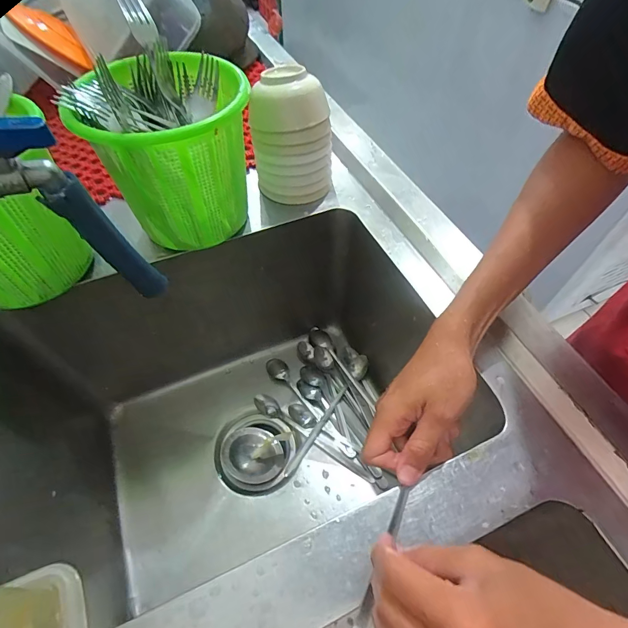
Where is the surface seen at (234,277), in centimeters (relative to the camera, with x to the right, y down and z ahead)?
(-10.2, -4.6, 48.9)

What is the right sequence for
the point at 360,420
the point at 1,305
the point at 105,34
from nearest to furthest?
the point at 1,305, the point at 360,420, the point at 105,34

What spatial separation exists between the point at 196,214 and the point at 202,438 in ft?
1.11

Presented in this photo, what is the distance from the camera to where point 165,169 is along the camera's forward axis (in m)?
0.32

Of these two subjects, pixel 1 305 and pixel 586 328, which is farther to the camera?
pixel 586 328

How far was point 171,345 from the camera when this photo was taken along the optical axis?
1.780 feet

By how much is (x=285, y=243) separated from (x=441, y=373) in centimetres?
26.2

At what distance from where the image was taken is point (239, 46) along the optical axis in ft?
2.09

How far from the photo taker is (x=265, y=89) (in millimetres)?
385

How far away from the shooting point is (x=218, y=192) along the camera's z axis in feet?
1.20

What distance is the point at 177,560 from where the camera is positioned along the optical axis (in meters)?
0.46

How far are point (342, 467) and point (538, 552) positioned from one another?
28.4cm

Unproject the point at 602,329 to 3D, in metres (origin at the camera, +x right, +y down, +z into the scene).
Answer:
(0.347, 0.018, 0.459)

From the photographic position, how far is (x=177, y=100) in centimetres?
39.6

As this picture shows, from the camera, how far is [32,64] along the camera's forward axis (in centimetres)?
52.1

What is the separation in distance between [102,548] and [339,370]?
37.1cm

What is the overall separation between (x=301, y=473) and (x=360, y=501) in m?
0.09

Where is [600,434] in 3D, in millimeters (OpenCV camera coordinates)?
(220, 92, 292)

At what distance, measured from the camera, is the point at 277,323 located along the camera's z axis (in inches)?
23.56

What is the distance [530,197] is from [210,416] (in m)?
0.49

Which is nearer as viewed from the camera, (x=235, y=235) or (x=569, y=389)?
(x=569, y=389)

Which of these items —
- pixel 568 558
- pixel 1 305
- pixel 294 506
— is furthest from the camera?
pixel 294 506
